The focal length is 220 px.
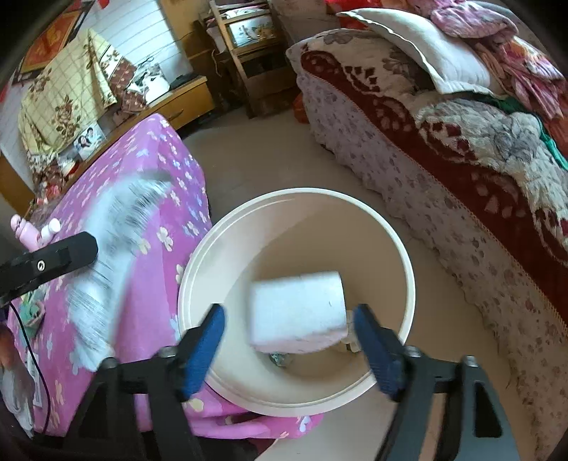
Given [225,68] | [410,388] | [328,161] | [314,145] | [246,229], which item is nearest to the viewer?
[410,388]

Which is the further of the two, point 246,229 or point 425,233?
point 425,233

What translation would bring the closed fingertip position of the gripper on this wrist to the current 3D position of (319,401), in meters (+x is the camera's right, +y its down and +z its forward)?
(0.028, 0.094, 0.029)

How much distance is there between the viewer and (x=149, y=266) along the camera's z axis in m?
0.205

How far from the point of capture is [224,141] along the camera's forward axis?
3.808 ft

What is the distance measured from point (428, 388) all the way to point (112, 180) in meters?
0.516

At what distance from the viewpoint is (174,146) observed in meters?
0.571

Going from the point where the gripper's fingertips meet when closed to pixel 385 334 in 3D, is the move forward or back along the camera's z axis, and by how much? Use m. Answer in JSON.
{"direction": "back", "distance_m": 0.044}

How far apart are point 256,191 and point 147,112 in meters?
1.006

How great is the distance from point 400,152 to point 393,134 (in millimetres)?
52

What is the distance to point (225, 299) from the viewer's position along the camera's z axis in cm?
33.0

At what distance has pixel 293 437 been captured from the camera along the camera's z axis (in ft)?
0.924

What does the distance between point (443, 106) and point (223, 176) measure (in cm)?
92.2

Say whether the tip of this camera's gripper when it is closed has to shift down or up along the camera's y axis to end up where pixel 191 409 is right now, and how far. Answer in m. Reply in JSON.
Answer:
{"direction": "down", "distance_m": 0.090}

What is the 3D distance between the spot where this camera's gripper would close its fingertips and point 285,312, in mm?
2

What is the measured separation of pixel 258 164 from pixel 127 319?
0.920 metres

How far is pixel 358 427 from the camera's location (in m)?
0.368

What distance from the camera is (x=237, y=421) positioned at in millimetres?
188

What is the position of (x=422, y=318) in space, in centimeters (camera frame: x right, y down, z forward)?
(35.2, 17.2, 46.5)

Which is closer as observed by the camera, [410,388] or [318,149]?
[410,388]

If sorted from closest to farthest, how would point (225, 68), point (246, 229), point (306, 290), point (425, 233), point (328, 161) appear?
point (306, 290) < point (246, 229) < point (425, 233) < point (328, 161) < point (225, 68)

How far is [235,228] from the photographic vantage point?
29.6 cm

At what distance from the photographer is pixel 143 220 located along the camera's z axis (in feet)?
0.780

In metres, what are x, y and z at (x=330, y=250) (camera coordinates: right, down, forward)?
(0.073, -0.003, 0.354)

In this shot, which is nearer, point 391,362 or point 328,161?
point 391,362

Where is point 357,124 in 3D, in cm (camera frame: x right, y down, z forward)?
(19.1, -34.2, 49.3)
